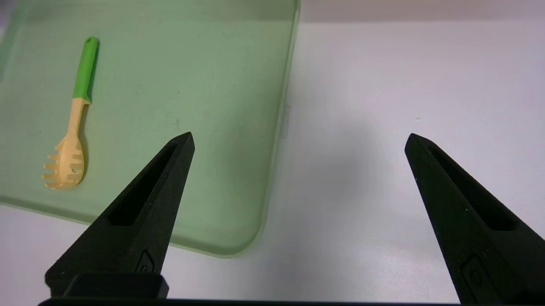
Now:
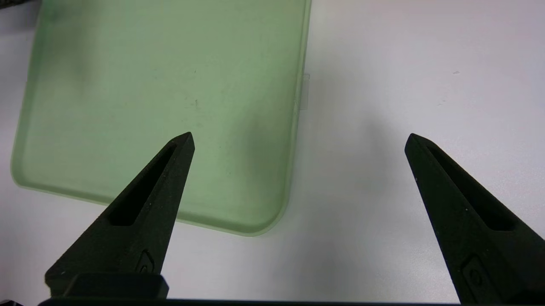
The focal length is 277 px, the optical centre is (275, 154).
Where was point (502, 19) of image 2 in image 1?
[456, 71]
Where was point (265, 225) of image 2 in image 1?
[242, 246]
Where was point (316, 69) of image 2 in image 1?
[296, 100]
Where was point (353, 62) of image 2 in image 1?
[330, 96]
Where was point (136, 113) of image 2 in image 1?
[112, 128]
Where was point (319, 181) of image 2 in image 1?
[296, 205]
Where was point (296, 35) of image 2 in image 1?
[279, 66]
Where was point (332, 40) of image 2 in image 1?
[312, 74]
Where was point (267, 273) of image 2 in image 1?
[242, 294]
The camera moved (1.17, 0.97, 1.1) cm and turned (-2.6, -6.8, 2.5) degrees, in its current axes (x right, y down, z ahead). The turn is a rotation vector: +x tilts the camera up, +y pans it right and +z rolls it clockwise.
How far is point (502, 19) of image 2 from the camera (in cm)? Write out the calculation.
Same point in image 1: (456, 71)
Lens distortion: small
Without the rotation = (456, 71) rotated by (2.6, 6.8, -2.5) degrees = (506, 39)
Parallax in y = 39 - 19 = 20 px
Pixels from centre = 39 - 154 = -115 px
Depth = (focal length * move down - pixels from centre * move ahead) / parallax = (277 * 0.97 - (-115) * 1.1) / 20 = (268.69 - (-126.5)) / 20 = 395.19 / 20 = 19.8 cm
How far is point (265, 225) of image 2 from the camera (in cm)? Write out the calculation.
Same point in image 1: (242, 246)
Lens distortion: small
Without the rotation = (242, 246) rotated by (2.6, 6.8, -2.5) degrees = (279, 232)
Parallax in x = 279 - 265 = 14 px
Pixels from centre = 279 - 275 = 4 px
Depth = (focal length * move right - pixels from centre * move ahead) / parallax = (277 * 1.17 - 4 * 1.1) / 14 = (324.09 - 4.4) / 14 = 319.69 / 14 = 22.8 cm
